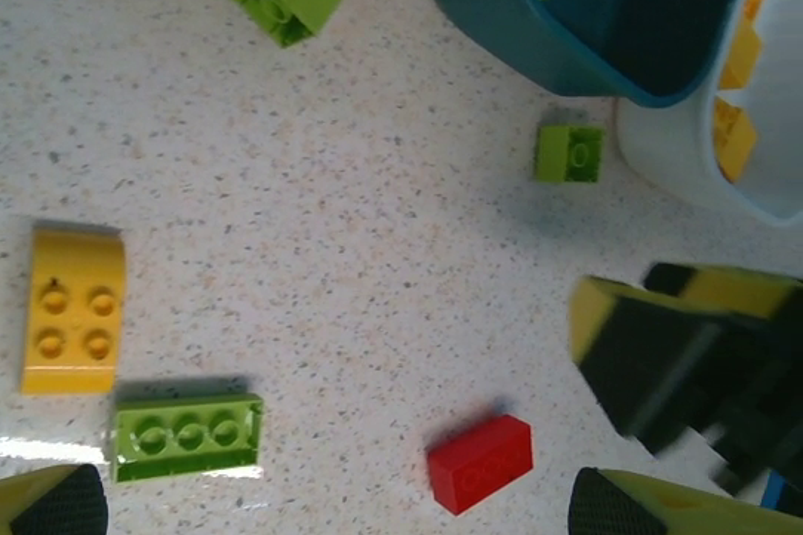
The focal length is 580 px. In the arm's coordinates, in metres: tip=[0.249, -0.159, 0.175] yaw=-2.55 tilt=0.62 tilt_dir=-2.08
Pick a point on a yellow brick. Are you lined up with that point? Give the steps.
Yellow brick: pixel (74, 310)
Spot straight below the gripper: (128, 310)
Offset right in the picture: about -0.019 m
Offset up in the picture: about 0.002 m
Picture right, in the arm's axes = (cos(yaw), sin(yaw)) = (cos(-2.55), sin(-2.55)) = (-0.830, -0.558)
Picture up, in the arm's axes = (-sin(yaw), cos(yaw)) = (0.558, -0.830)
Move = offset right * picture right + offset up * picture up = -0.019 * (-0.830, -0.558) + 0.002 * (0.558, -0.830) = (0.017, 0.009) m
Goal = tip + move = (0.249, -0.159) + (0.017, 0.009) = (0.266, -0.150) m
Distance to move = sqrt(0.017^2 + 0.009^2) = 0.019 m
Lined up (within 0.02 m)? 0.019 < 0.02, so yes
